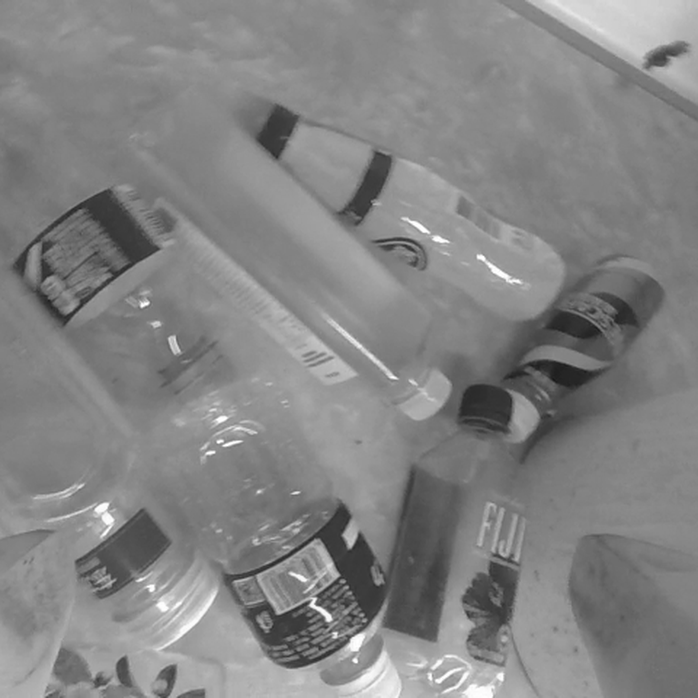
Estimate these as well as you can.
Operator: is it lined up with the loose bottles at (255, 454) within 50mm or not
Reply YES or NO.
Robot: NO
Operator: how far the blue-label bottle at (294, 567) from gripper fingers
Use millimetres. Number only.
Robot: 147
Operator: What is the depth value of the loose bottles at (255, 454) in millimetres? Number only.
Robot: 233
